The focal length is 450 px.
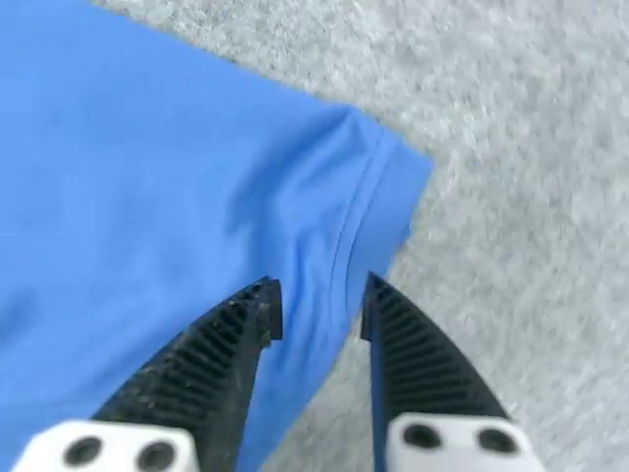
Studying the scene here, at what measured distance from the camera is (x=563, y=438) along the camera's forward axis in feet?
0.773

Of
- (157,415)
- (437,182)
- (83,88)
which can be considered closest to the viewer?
(157,415)

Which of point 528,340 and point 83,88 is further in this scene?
point 528,340

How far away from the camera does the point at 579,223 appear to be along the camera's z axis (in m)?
0.207

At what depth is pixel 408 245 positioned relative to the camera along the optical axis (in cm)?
19.9

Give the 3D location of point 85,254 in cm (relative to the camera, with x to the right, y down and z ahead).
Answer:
(-8.8, 0.9, 17.7)

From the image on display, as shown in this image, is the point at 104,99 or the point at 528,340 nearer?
the point at 104,99

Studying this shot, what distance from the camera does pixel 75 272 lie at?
178 mm

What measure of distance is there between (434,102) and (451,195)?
0.040 meters

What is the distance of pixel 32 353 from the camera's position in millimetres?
179

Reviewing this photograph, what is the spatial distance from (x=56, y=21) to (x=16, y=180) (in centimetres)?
6.0

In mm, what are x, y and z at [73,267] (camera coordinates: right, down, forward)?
(-93, 15, 178)

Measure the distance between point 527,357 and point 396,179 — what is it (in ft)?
0.374

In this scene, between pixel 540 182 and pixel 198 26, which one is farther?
pixel 540 182

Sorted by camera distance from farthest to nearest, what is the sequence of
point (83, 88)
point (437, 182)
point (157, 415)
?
point (437, 182) > point (83, 88) > point (157, 415)

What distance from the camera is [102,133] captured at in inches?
6.66

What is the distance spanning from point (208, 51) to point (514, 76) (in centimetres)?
12.5

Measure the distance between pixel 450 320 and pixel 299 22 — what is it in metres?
0.146

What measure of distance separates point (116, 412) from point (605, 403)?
25.0cm

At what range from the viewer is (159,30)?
0.544 ft

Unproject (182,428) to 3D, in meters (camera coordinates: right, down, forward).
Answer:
(-0.023, 0.036, 0.081)

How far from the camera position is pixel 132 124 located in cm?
17.0

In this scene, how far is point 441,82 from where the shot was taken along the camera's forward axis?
0.184 metres
